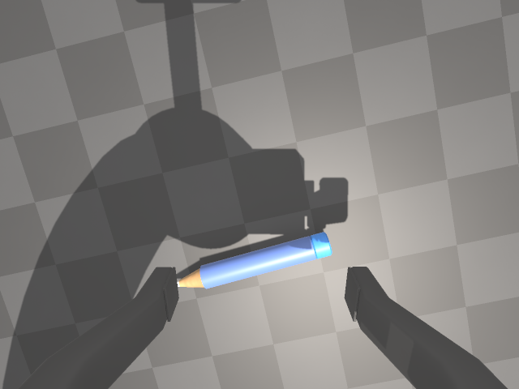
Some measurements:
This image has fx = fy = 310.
Q1. What lateral correction lines the TCP up with the marker? Report lengths in centimetres.
A1. 0.1 centimetres to the left

Q2. teleop check: sideways distance from claw to the spot at (516, 111)? Report lengths in centimetres.
A2. 16.7 centimetres to the right

Q3. Before grasping the spot at (35, 121), should you move the gripper right?
A3. no

Q4. What planar nudge makes the fingers point straight at the spot at (515, 203)? Report lengths in centimetres.
A4. 17.4 centimetres to the right; 1.6 centimetres up

